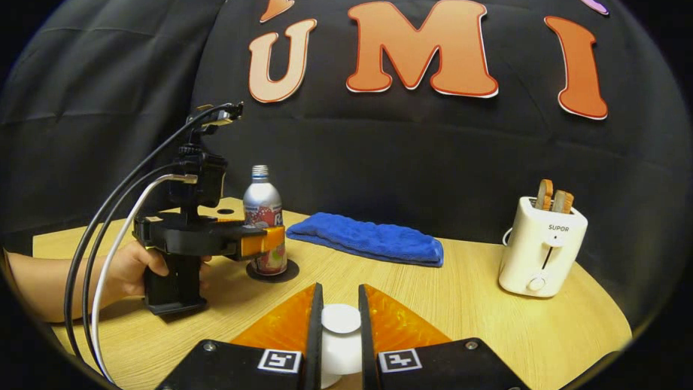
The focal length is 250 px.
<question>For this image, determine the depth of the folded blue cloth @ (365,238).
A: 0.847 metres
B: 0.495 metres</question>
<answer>B: 0.495 metres</answer>
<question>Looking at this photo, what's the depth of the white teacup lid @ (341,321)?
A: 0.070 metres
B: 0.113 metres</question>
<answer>B: 0.113 metres</answer>
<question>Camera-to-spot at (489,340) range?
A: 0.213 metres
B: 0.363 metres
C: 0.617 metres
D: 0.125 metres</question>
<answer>A: 0.213 metres</answer>
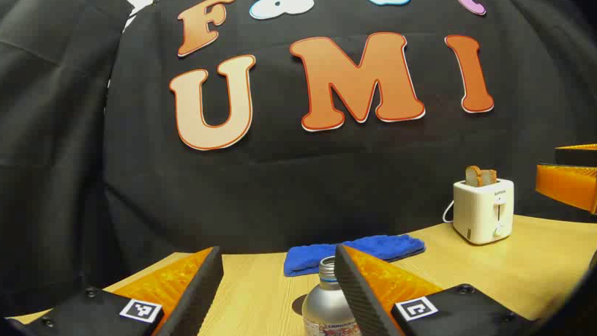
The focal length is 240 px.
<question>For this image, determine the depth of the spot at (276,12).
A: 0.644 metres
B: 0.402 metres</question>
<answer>A: 0.644 metres</answer>
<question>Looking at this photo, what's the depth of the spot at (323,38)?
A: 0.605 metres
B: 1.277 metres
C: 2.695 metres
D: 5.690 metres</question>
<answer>A: 0.605 metres</answer>
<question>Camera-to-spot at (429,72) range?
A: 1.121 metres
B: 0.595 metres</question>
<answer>B: 0.595 metres</answer>
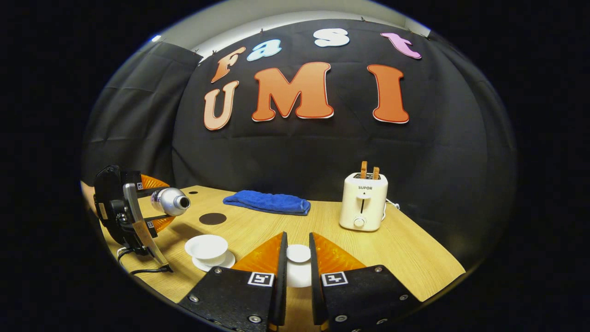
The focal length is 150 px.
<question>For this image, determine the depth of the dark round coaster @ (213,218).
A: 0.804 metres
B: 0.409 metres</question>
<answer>B: 0.409 metres</answer>
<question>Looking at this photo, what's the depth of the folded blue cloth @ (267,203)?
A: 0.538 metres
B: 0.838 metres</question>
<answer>A: 0.538 metres</answer>
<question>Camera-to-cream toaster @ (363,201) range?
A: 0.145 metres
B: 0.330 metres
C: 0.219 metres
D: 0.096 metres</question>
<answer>B: 0.330 metres</answer>
